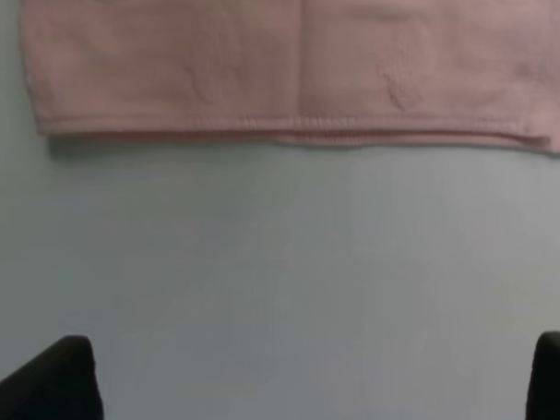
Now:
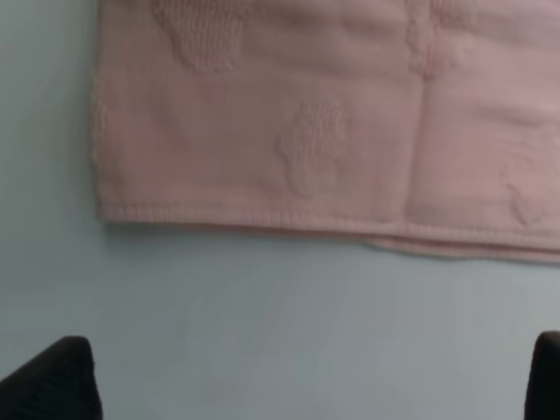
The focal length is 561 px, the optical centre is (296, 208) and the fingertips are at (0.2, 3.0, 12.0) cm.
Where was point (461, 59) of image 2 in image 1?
out of view
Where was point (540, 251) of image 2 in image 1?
[421, 133]
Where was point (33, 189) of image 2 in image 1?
out of view
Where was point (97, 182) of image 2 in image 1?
[34, 103]
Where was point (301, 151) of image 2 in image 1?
[202, 63]
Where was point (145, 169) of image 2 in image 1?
[72, 89]
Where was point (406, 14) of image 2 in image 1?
out of view
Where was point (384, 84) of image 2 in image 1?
out of view
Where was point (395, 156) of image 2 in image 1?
[284, 59]
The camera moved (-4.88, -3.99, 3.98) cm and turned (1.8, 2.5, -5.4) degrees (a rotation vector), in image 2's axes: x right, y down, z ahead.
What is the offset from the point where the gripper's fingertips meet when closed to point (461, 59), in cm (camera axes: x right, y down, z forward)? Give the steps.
Same point in image 1: out of view, so can't triangulate
Depth: about 21.2 cm
Right of the camera = (x - centre x) * depth / focal length = (461 - 296) * 21.2 / 561 = 6.2 cm
Down from the camera = (y - centre y) * depth / focal length = (59 - 208) * 21.2 / 561 = -5.6 cm
Offset = (right, down, depth) - fingertips = (6.2, -5.6, 21.2) - (0.2, 3.0, 12.0) = (6.0, -8.6, 9.2) cm
Between the fingers? no
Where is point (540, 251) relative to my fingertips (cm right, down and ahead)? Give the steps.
Same point in image 1: (421, 133)
Lens distortion: small
Without the rotation = (421, 133) rotated by (-1.8, -2.5, 5.4) degrees = (401, 162)
Shift in x = 401 - 540 = -139 px
Pixels from centre = 401 - 296 = 105 px
Depth = (focal length * move right - pixels from centre * move ahead) / shift = (561 * (-4.88) - 105 * 3.98) / (-139) = (-2737.68 - 417.9) / (-139) = -3155.58 / (-139) = 22.7 cm
Right of the camera = (x - centre x) * depth / focal length = (540 - 296) * 22.7 / 561 = 9.9 cm
Down from the camera = (y - centre y) * depth / focal length = (251 - 208) * 22.7 / 561 = 1.7 cm
Offset = (right, down, depth) - fingertips = (9.9, 1.7, 22.7) - (0.2, 3.0, 12.0) = (9.7, -1.3, 10.7) cm
Between the fingers? no
